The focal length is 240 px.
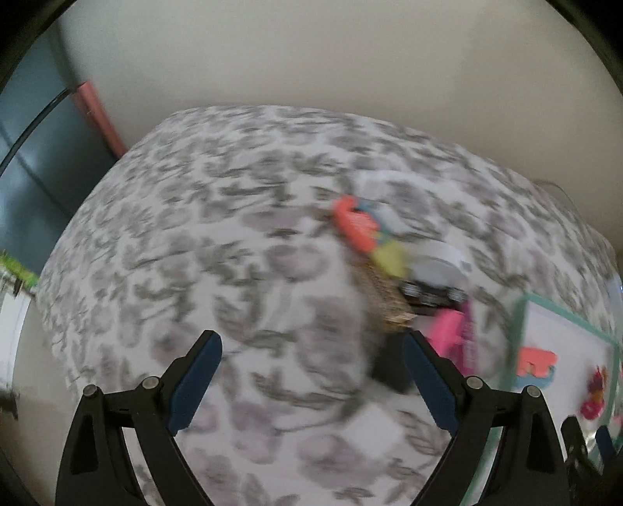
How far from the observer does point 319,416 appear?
18.0 cm

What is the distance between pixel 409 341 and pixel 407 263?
13.4cm

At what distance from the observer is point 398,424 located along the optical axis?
168 mm

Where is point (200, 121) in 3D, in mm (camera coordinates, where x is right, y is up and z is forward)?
(-269, 360, 462)

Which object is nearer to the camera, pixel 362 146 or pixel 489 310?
pixel 489 310

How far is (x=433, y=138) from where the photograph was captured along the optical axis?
0.331 metres

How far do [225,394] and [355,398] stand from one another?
0.121 metres

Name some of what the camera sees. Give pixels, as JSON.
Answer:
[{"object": "plain cream wall", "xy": [312, 58]}]

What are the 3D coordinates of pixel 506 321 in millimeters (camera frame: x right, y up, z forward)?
(213, -58, 191)

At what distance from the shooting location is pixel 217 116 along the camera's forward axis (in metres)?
0.456

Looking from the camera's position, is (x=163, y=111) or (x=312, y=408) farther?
(x=163, y=111)

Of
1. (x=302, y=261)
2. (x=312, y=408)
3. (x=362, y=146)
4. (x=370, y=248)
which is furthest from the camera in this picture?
(x=362, y=146)

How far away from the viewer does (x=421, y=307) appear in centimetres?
19.2

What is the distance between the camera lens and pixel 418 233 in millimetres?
250

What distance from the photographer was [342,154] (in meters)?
0.326

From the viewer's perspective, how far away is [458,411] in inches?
2.29

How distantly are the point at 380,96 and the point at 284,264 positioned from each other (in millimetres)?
364

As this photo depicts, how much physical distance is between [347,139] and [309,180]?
0.114 meters
